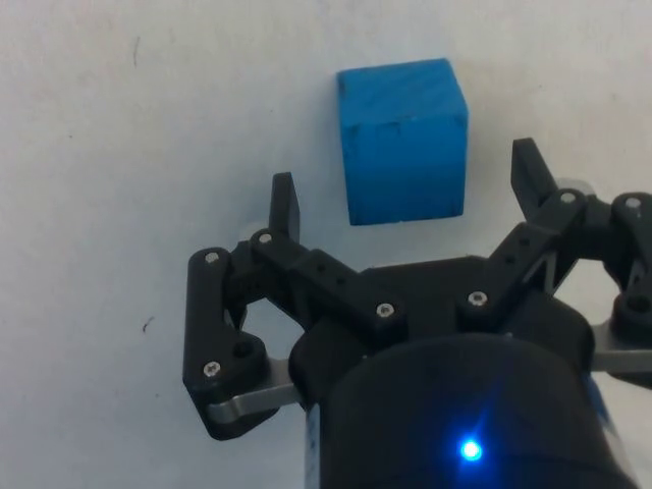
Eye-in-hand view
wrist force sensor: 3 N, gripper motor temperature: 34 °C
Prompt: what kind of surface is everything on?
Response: a plain whitish surface with a few small marks

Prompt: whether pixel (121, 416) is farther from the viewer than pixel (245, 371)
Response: yep

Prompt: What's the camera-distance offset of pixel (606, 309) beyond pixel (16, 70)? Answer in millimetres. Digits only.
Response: 95

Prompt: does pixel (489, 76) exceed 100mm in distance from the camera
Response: yep

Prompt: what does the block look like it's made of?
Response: painted wood, by the look of it

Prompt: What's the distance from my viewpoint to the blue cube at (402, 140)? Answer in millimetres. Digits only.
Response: 236

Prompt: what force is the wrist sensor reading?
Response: the wrist force sensor reads 3 N.

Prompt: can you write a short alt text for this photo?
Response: an open black robot gripper reaches toward a blue block on a pale surface.

